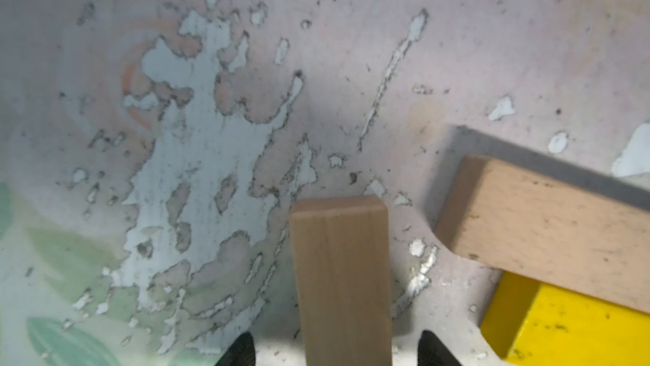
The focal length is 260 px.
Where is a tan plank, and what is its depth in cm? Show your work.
Location: (534, 226)
Opposite edges: (565, 287), (597, 194)
Apparent size = √((597 - 565)² + (287 - 194)²) = 98 px
Physical size ≈ 2.9 cm
Distance = focal length · physical size / apparent size = 260 · 2.9 / 98 = 7.7 cm
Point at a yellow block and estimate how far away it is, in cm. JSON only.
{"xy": [552, 330], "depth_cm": 8.6}
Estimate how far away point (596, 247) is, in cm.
8.2
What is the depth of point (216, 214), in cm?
8.7
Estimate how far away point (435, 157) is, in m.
0.085
